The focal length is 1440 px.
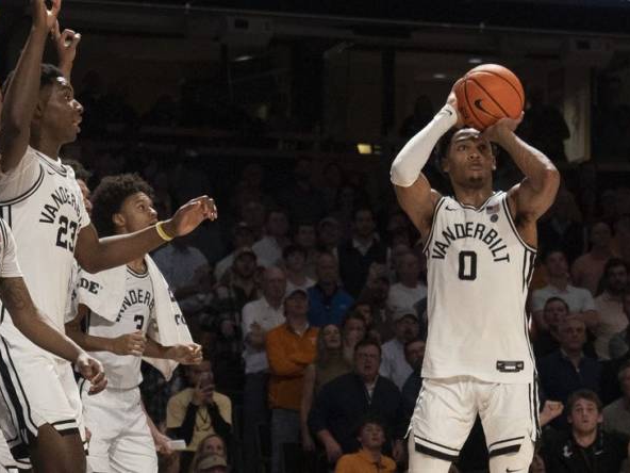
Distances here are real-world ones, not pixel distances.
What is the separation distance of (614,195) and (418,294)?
3.49m

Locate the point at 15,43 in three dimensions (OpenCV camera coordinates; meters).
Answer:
(-3.11, -2.01, 14.88)

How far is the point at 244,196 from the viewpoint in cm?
1386

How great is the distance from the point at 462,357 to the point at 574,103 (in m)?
11.1

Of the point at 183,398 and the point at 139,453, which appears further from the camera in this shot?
the point at 183,398

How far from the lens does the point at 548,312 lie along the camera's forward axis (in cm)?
1202

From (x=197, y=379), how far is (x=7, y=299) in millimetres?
4638

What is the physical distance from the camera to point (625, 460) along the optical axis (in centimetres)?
1088

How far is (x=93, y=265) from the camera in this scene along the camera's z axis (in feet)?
22.4

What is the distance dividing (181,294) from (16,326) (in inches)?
238

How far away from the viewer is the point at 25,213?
6.37m

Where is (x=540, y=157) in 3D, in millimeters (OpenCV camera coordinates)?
(1100, -387, 7045)

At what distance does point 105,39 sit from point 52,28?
30.4 feet

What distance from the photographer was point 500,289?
6.97 meters

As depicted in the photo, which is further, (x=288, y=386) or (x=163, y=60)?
(x=163, y=60)

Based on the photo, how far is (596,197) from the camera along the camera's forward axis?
15825 mm

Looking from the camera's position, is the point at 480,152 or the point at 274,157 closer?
the point at 480,152

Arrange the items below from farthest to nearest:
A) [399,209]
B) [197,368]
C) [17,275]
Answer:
[399,209] → [197,368] → [17,275]

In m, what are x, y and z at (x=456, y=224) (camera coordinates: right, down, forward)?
(0.69, -0.06, 7.08)

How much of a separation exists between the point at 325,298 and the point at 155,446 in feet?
14.7

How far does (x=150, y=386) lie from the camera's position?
34.7 feet

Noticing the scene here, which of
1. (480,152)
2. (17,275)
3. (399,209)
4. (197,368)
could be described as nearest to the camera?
(17,275)

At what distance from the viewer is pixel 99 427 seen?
758 cm
